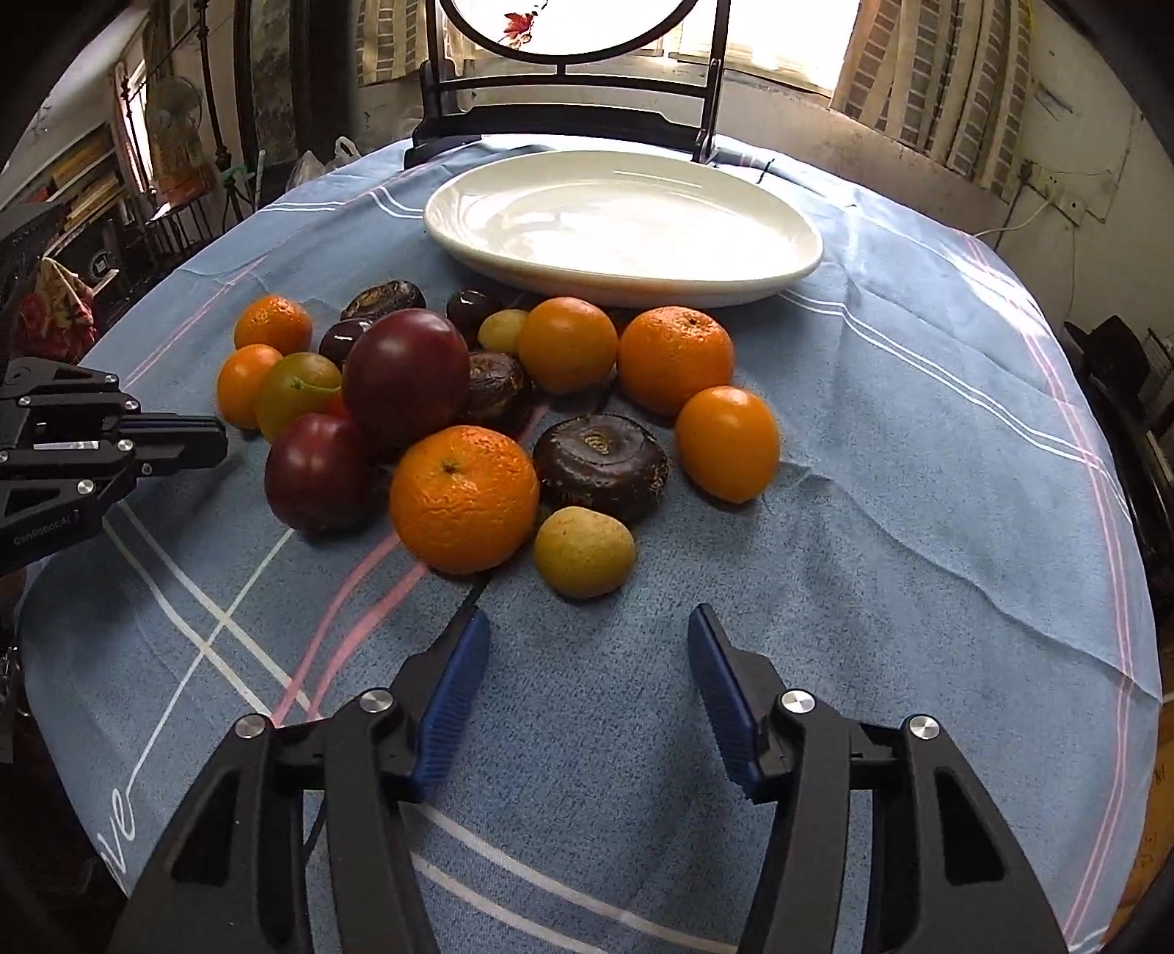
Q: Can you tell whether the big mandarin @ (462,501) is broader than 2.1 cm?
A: yes
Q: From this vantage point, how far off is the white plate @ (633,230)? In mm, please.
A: About 263 mm from the camera.
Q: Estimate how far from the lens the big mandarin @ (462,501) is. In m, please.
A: About 0.114 m from the camera.
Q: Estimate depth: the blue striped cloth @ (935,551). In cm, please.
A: It's roughly 14.0 cm from the lens.
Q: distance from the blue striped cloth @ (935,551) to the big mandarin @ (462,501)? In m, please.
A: My estimate is 0.173 m.
